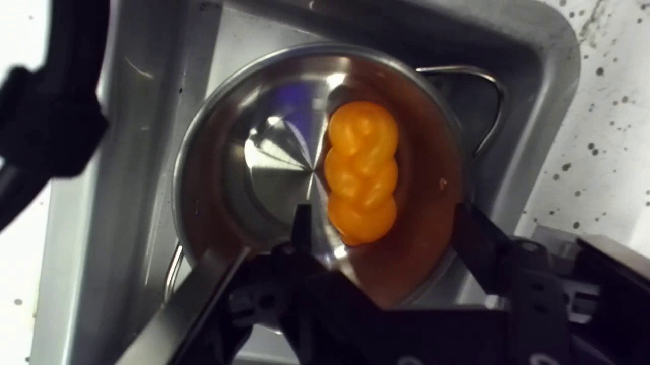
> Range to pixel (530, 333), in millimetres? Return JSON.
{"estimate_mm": 75}
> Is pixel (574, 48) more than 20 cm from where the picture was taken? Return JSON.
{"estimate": false}
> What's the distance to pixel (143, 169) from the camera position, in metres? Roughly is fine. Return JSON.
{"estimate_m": 0.16}
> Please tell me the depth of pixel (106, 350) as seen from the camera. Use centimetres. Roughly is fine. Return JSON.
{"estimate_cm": 18}
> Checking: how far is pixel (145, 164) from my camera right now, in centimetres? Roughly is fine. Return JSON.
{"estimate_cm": 17}
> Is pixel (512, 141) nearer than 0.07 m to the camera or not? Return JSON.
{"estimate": false}
